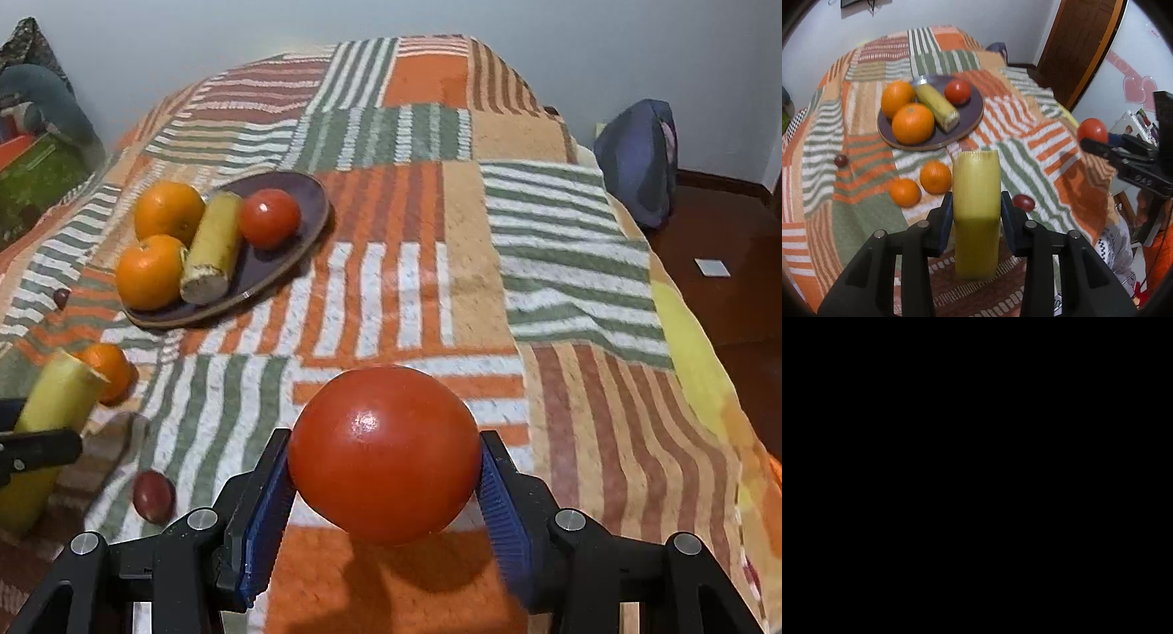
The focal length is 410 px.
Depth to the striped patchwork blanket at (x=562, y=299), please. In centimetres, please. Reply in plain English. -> The distance from the camera to the striped patchwork blanket at (x=562, y=299) comes out to 24.4 centimeters.
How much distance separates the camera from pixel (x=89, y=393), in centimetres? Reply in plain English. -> The range from the camera to pixel (x=89, y=393) is 16.2 centimeters.
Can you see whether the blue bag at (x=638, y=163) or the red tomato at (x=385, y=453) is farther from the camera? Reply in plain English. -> Comparing the blue bag at (x=638, y=163) with the red tomato at (x=385, y=453), the object at greater depth is the blue bag.
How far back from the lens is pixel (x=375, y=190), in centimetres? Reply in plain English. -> In camera coordinates, pixel (x=375, y=190) has a depth of 35.2 centimeters.
